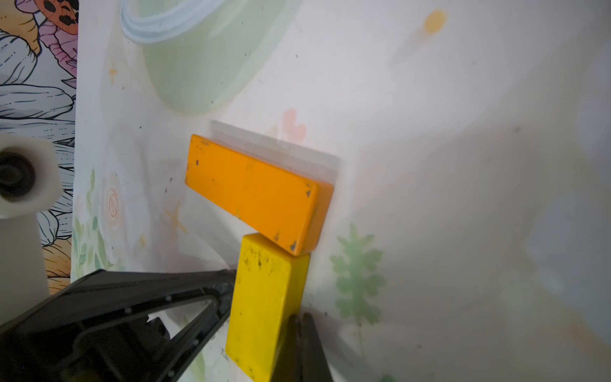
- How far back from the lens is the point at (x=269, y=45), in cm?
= 10.3
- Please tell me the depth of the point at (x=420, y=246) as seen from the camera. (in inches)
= 2.8
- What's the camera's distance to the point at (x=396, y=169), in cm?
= 7.4
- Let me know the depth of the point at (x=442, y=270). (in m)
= 0.068
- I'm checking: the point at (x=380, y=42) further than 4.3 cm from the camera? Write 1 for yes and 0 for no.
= 1
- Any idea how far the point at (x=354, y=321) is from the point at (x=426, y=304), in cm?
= 2.8
